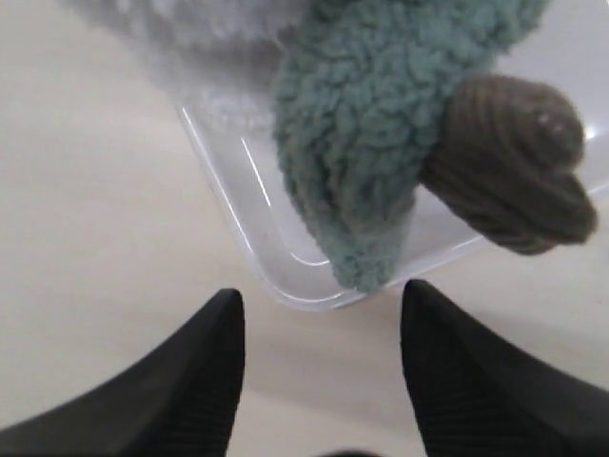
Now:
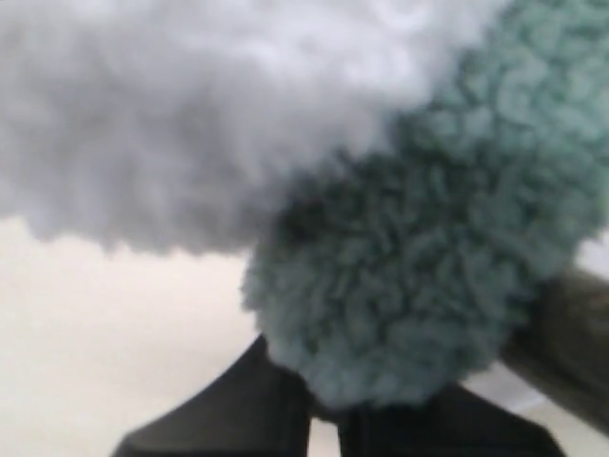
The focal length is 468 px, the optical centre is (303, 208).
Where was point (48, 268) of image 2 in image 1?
out of view
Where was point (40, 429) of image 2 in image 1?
out of view
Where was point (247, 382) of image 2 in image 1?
on the gripper
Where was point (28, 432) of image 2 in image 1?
out of view
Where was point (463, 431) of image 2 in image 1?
on the gripper
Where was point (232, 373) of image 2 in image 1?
on the gripper
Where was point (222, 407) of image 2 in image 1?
on the gripper
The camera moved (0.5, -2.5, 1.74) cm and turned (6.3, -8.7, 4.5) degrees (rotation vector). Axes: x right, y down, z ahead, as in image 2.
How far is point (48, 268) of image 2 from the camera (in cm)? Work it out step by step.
Match in image 1: out of view, so can't triangulate
Depth ≈ 25.3 cm
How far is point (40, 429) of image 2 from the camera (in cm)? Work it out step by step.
Match in image 1: out of view, so can't triangulate
Depth ≈ 25.2 cm
